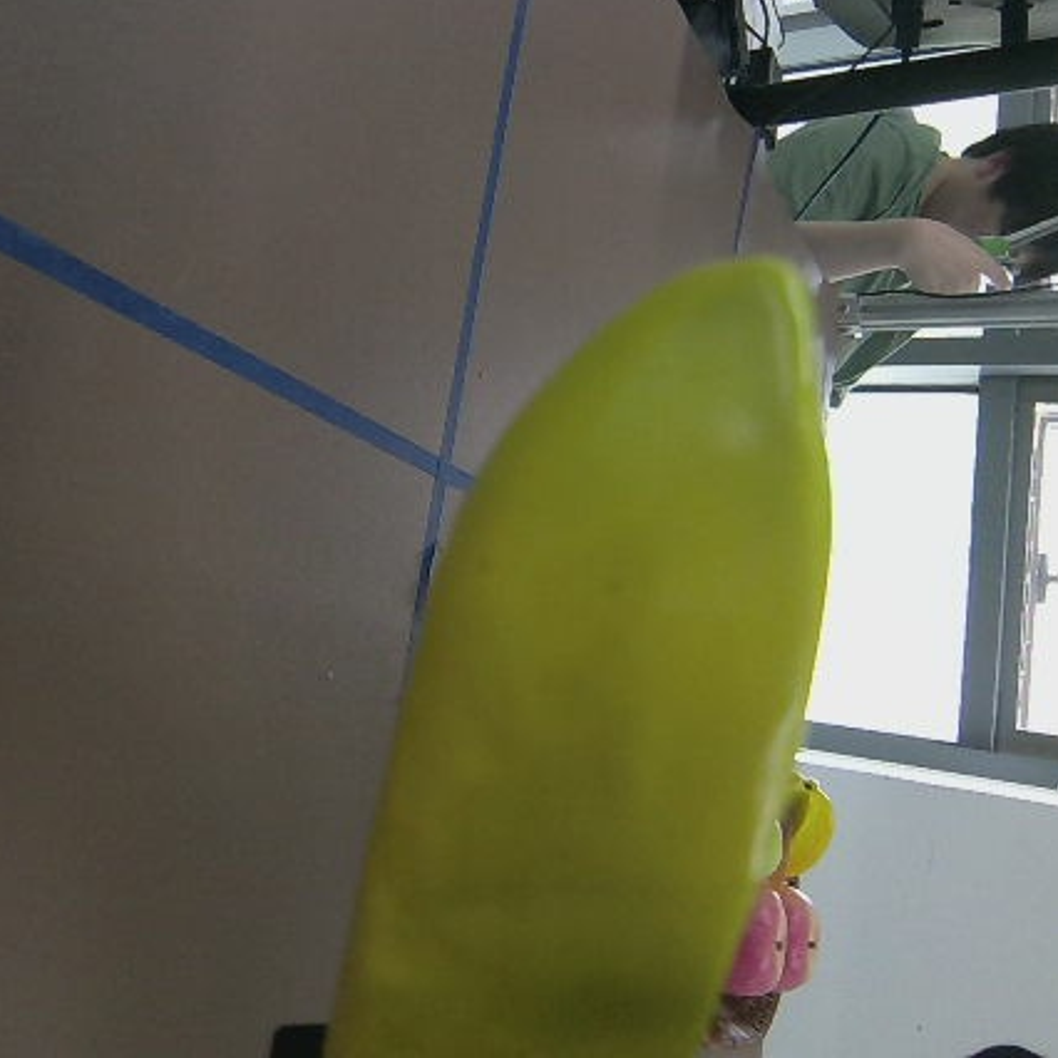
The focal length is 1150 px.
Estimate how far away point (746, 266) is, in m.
0.143
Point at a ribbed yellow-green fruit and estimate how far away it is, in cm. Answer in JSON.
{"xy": [604, 709], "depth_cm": 10.7}
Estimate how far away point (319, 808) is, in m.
0.492
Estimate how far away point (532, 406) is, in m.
0.126
